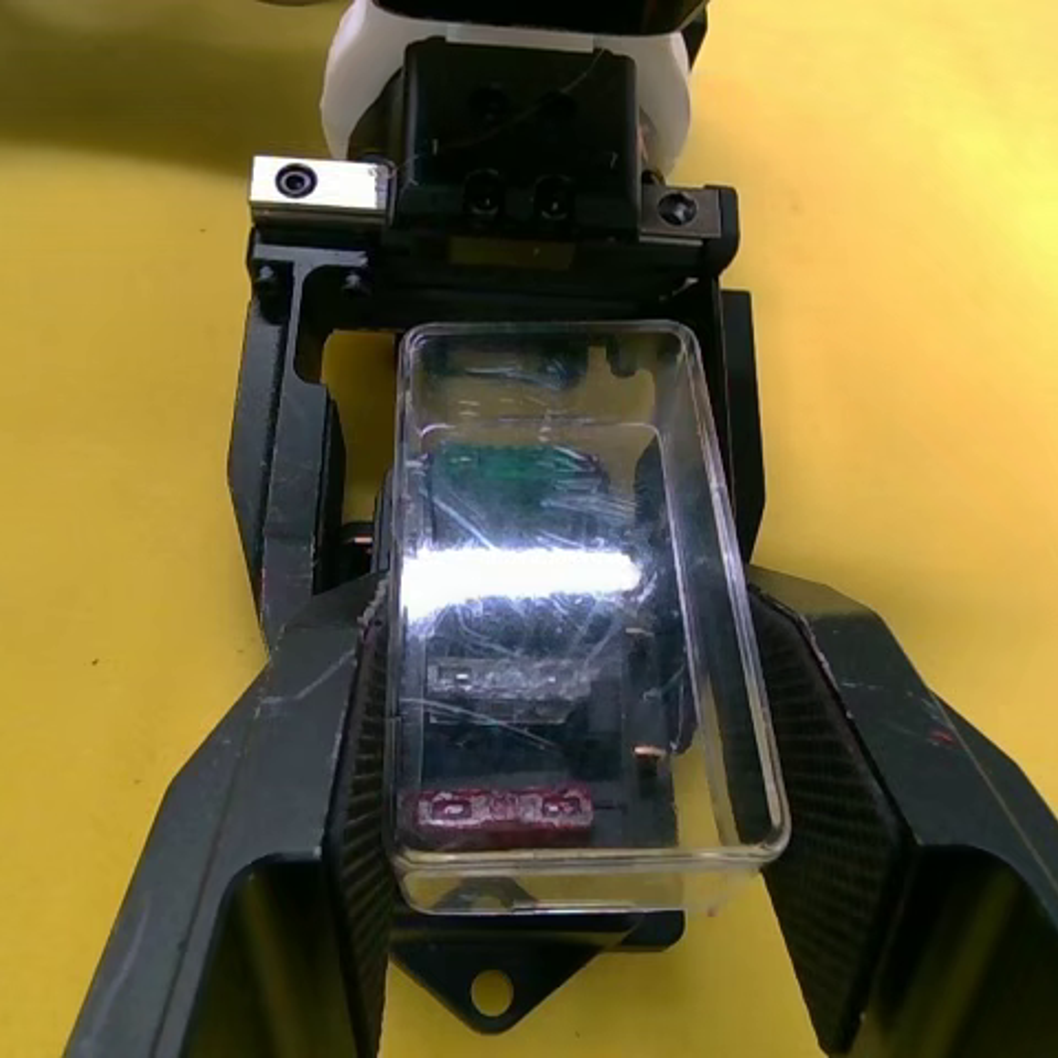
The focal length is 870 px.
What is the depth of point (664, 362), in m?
0.11
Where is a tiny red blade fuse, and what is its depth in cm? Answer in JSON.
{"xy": [477, 816], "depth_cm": 8.2}
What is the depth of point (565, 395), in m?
0.11
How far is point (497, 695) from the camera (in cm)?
9.0
